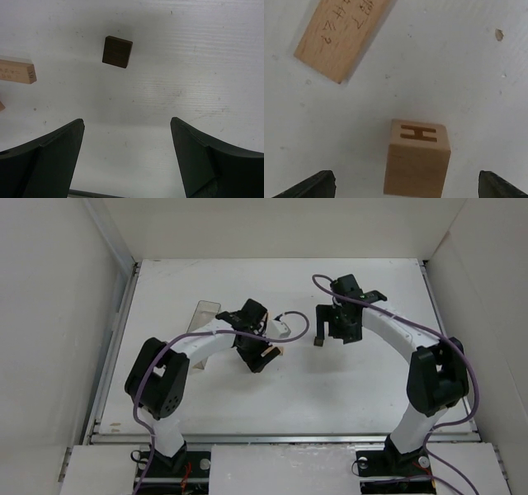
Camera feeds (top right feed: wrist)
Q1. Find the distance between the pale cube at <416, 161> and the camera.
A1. Around 14.9 cm

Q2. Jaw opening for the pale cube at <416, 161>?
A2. Around 3.0 cm

